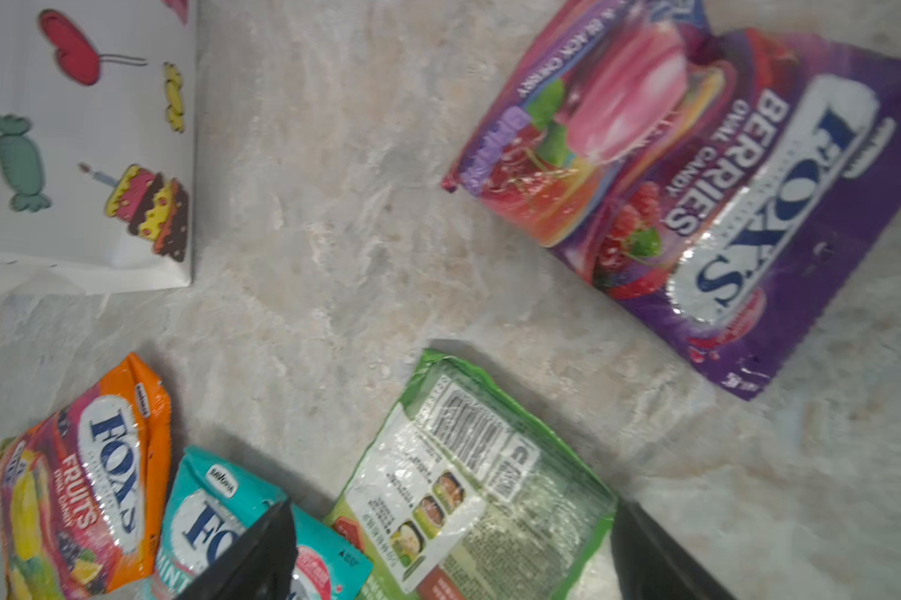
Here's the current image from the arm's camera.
[request] What's the approach-axis offset to the green packet at (470, 497) from the fingertips? Reply in plain English.
[reply] The forward offset of the green packet at (470, 497) from the gripper's fingertips along the gripper's axis is 6.8 centimetres.
[request] Left/right offset of the green packet at (470, 497) with respect to the end effector? Reply in plain English.
[reply] Seen from the wrist camera, the green packet at (470, 497) is offset from the fingertips by 0.9 centimetres to the right.
